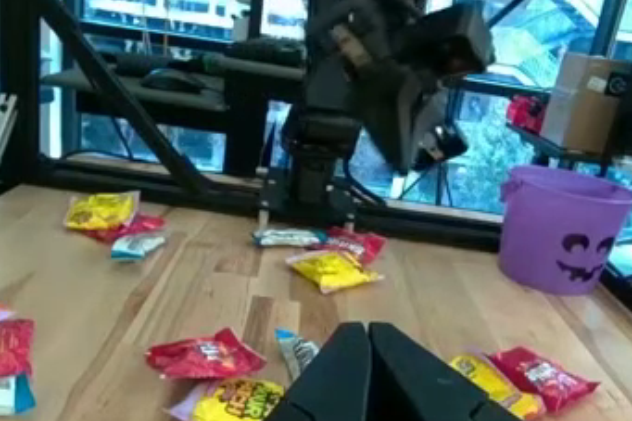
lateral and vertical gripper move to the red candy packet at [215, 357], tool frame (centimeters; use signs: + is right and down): (-7.8, 15.6)
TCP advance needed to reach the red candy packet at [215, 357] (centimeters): 25.6
